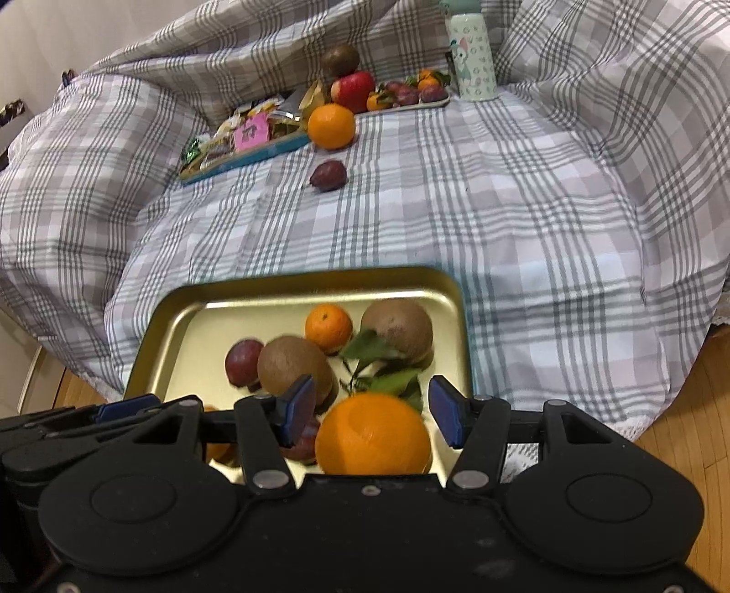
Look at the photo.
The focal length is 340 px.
The large leafy orange at [372, 432] lies at a distance from the gold tray at [291, 283] of about 7.1 inches.
The depth of the gold tray at [291, 283] is 12.3 inches.
The range from the camera to the large leafy orange at [372, 432] is 6.8 inches.
The camera sees point [176, 283] at a depth of 14.9 inches.
Along the camera's viewing axis, point [424, 168] is 14.8 inches out.
Of point [182, 494] and point [609, 141], the lower depth value goes to point [182, 494].
Looking at point [380, 448] and point [188, 174], what sits nearer the lens is point [380, 448].
